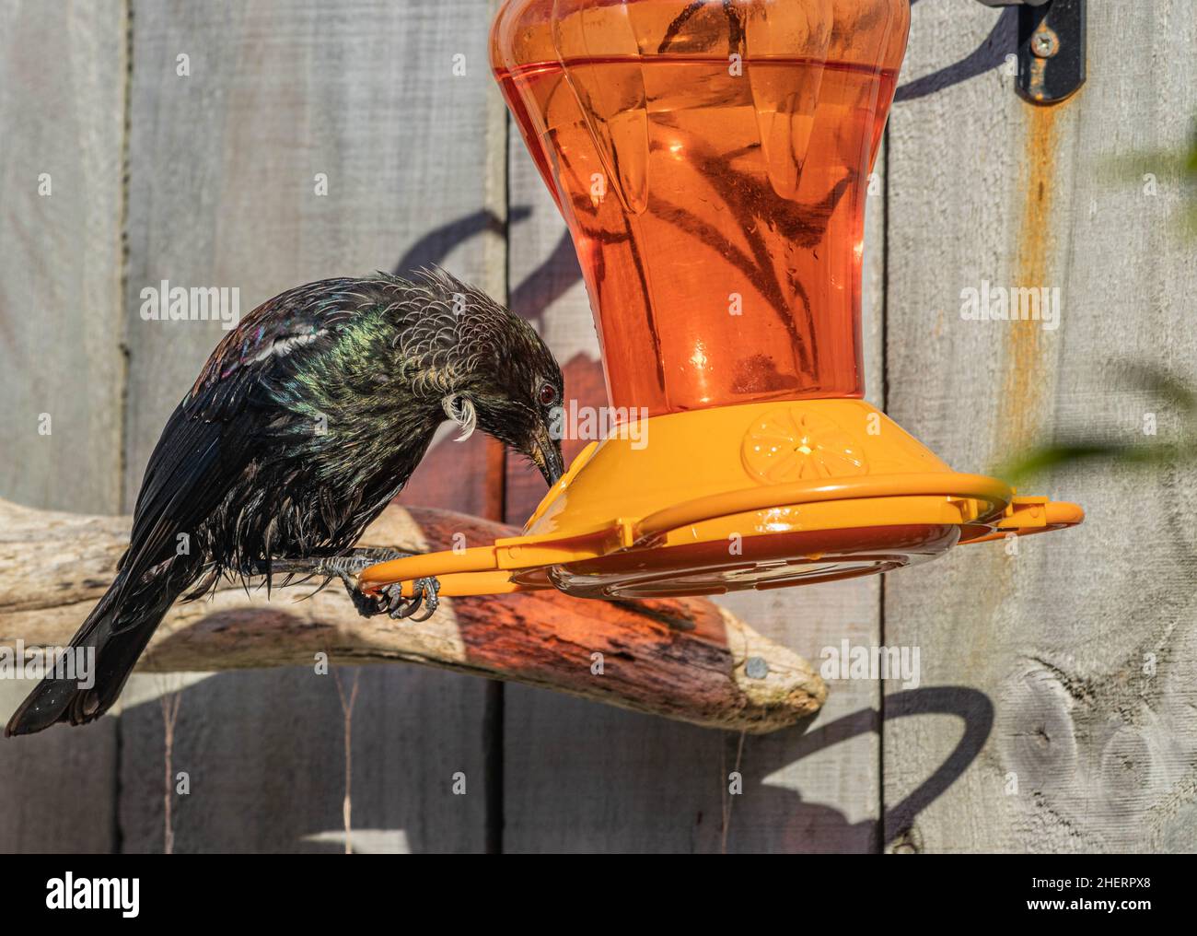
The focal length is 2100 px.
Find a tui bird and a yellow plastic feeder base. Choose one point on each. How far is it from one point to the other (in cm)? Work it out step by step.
Tui bird: at (311, 451), depth: about 82.1 cm
Yellow plastic feeder base: at (737, 508), depth: about 62.7 cm
Difference across the image: about 15.5 cm
Depth difference = 82.1 - 62.7 = 19.4 cm
Distance = sqrt(difference across the image^2 + depth difference^2) = sqrt(15.5^2 + 19.4^2) = 24.8 cm
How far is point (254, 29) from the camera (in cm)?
99.4
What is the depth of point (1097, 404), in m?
0.919
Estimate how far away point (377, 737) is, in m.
0.972
